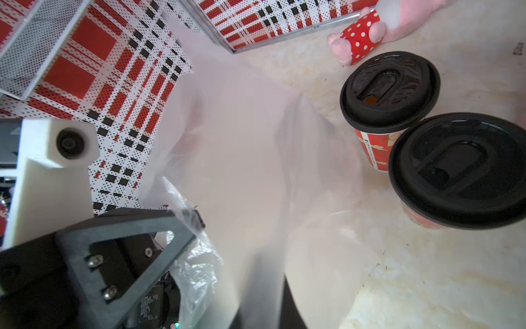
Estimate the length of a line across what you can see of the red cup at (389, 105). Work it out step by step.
Actual span: about 8.3 cm
Opposite edges: (349, 76), (415, 123)
Apparent span = sqrt((415 - 349)^2 + (123 - 76)^2) = 81 px
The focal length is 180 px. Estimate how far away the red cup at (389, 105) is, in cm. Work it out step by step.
Distance from the camera = focal length * actual span / apparent span = 180 * 8.3 / 81 = 18.4 cm
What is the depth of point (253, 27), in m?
0.668
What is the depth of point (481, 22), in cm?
31.9
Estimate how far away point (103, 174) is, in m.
0.530
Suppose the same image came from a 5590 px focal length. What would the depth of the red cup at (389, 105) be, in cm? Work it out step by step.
Distance from the camera = focal length * actual span / apparent span = 5590 * 8.3 / 81 = 572.8 cm
